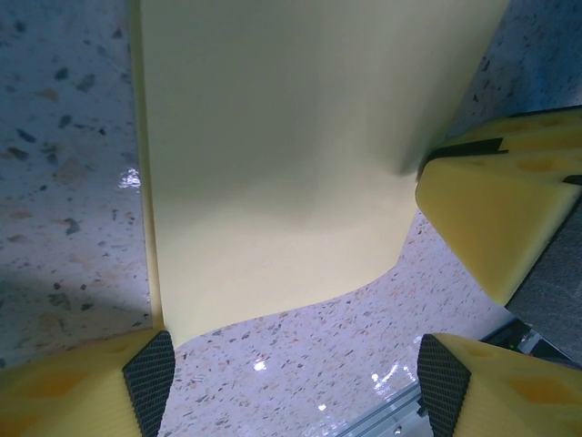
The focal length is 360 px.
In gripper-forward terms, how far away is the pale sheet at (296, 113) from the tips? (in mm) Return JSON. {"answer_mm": 14}
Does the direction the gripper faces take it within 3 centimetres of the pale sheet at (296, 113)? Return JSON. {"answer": false}
